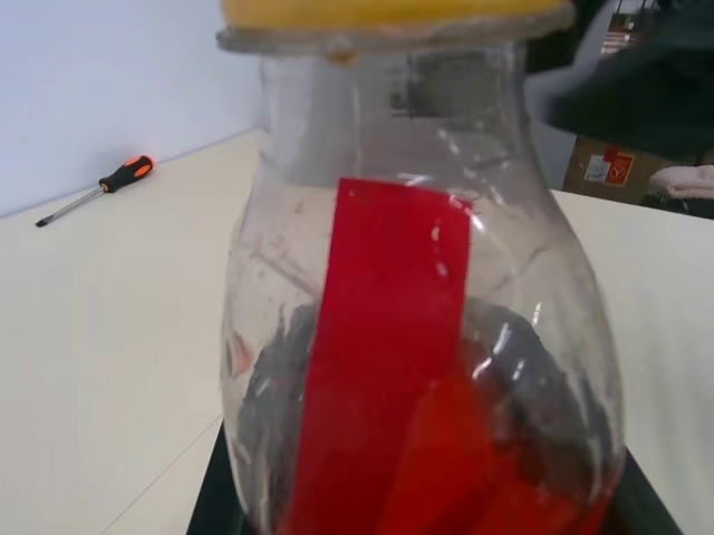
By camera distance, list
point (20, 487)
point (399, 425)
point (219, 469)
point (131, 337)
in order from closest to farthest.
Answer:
point (399, 425) < point (219, 469) < point (20, 487) < point (131, 337)

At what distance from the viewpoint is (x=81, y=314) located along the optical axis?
333 mm

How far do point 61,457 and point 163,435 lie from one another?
5.1 centimetres

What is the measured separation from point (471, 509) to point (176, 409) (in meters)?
0.248

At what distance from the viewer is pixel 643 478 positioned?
0.234ft

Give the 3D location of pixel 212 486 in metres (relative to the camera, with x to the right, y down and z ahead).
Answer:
(-0.021, 0.032, 0.064)

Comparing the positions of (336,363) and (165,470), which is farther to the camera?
(165,470)

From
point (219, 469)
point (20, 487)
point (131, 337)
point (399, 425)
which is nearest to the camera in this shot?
point (399, 425)

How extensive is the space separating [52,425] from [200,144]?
1.713 feet

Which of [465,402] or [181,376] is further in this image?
[181,376]

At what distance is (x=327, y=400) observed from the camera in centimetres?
5.3

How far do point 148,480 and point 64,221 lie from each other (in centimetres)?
35.5

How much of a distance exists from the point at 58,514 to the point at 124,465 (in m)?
0.033

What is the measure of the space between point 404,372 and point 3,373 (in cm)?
32.2

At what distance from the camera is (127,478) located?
0.735ft

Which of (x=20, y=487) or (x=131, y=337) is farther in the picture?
(x=131, y=337)

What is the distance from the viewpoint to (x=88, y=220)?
1.532 feet

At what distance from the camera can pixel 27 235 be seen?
436 millimetres

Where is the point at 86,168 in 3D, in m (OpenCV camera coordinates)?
(-0.333, -0.124, 0.536)

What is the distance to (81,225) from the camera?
1.498 feet

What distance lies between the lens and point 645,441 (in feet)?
0.828

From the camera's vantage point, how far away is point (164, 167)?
0.611 meters

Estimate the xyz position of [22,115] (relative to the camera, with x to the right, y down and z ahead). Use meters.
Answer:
(-0.356, -0.165, 0.463)
